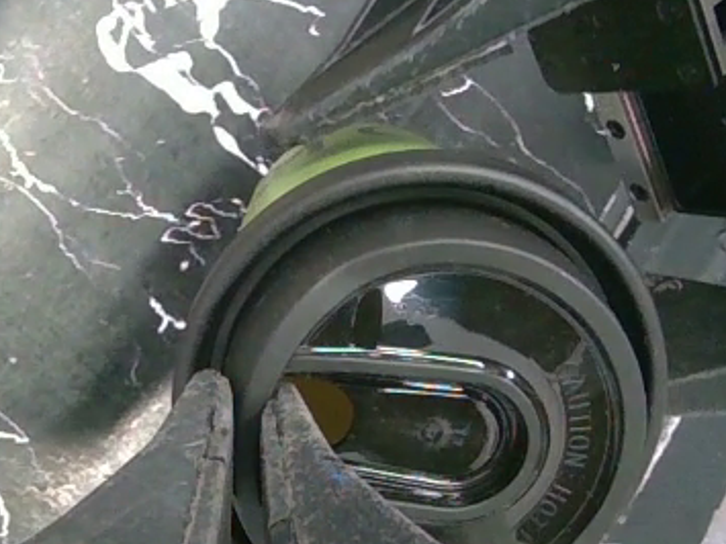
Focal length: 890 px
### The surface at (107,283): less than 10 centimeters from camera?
No.

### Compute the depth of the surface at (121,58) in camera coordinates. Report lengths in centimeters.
Its depth is about 30.4 centimeters.

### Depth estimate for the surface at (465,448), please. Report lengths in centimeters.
The surface at (465,448) sits about 15.2 centimeters away.

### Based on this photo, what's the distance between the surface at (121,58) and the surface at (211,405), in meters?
It's about 0.215 meters.

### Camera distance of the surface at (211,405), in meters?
Estimated at 0.122 meters.

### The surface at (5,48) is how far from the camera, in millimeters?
That's 283 millimeters.

